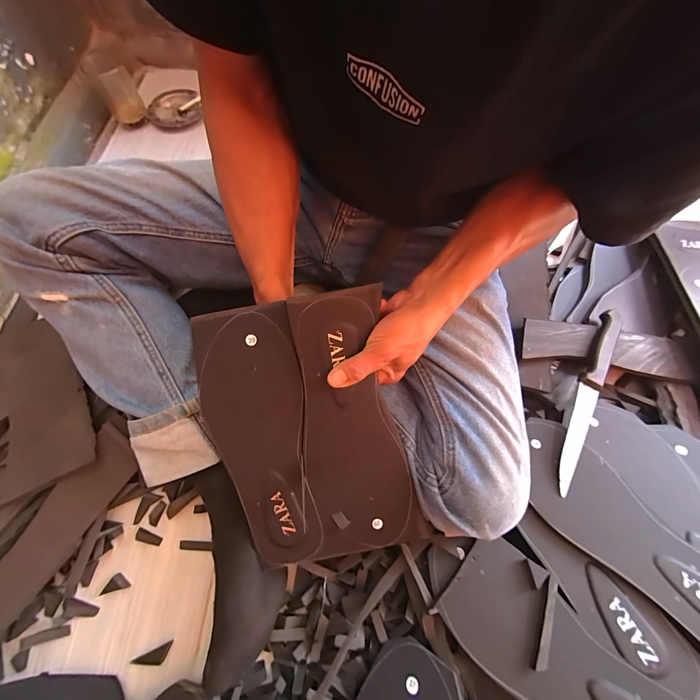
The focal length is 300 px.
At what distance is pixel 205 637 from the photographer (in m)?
0.331

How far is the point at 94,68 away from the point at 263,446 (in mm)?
760

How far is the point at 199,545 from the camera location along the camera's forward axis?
0.365m

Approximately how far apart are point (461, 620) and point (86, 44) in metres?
1.152

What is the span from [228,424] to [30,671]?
0.343 m

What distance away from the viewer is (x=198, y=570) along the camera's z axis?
0.355m

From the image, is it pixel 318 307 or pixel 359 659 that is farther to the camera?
pixel 359 659

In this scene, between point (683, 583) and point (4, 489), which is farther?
point (4, 489)

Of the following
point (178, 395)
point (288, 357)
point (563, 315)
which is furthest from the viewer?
point (563, 315)

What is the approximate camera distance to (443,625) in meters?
0.297

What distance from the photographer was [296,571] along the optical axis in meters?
0.352

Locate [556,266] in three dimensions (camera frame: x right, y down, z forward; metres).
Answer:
(0.340, -0.137, 0.498)

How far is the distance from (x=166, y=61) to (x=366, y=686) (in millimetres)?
1166

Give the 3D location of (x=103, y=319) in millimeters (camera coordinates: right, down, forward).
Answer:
(-262, -32, 322)

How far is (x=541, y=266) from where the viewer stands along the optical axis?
47.3 cm

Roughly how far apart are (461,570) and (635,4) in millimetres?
429

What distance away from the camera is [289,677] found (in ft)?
1.036

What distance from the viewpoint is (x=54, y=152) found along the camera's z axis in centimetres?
54.7

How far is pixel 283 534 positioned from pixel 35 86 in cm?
85.1

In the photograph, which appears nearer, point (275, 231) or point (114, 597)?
point (275, 231)

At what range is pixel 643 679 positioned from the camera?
0.821 ft

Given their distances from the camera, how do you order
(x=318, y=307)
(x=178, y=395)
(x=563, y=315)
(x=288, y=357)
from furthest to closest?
(x=563, y=315)
(x=178, y=395)
(x=288, y=357)
(x=318, y=307)

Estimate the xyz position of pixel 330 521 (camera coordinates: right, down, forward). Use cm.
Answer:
(-1.9, 17.3, 30.5)
